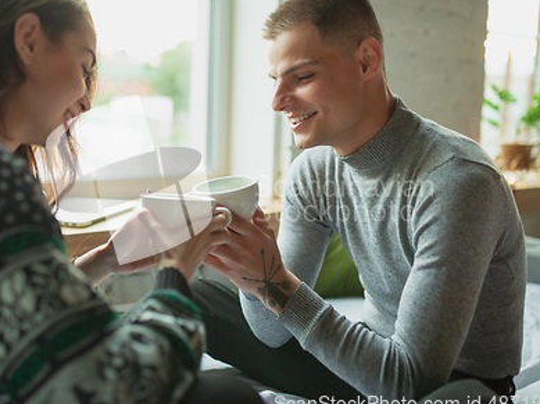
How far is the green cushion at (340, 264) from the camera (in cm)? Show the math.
Opposite edges: (337, 234), (337, 298)
True span ≈ 22.3 cm
Span in pixels = 298 − 234 = 64 px
Focal length ≈ 520 px
Distance = focal length × true span ÷ span in pixels = 520 × 22.3 ÷ 64 = 181.2 cm
